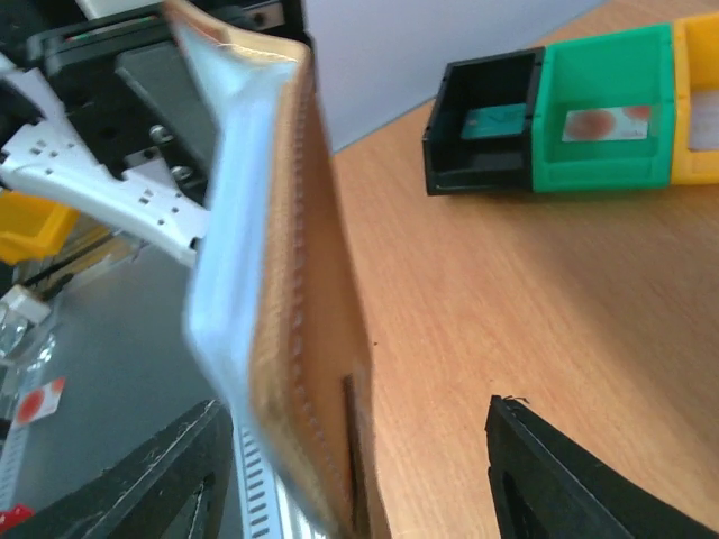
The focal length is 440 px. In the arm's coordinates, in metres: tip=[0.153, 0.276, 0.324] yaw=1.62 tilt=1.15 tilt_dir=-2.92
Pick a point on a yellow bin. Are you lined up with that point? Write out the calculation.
Yellow bin: at (694, 163)
Spot straight below the gripper: below the picture
Error right in the picture ≈ 0.223 m
Error up in the picture ≈ 0.284 m
Picture right, in the arm's axes = (cos(yaw), sin(yaw)) = (cos(1.62), sin(1.62)) = (-0.049, 0.999)
Picture up, in the arm's axes = (-sin(yaw), cos(yaw)) = (-0.999, -0.049)
Move = error right * picture right + error up * picture up = 0.223 * (-0.049, 0.999) + 0.284 * (-0.999, -0.049) = (-0.295, 0.209) m
Target = tip + move = (0.153, 0.276) + (-0.295, 0.209) = (-0.142, 0.485) m
Distance to move = sqrt((-0.295)^2 + 0.209^2) = 0.362 m
Lined up (within 0.02 m)? 0.362 >= 0.02, so no
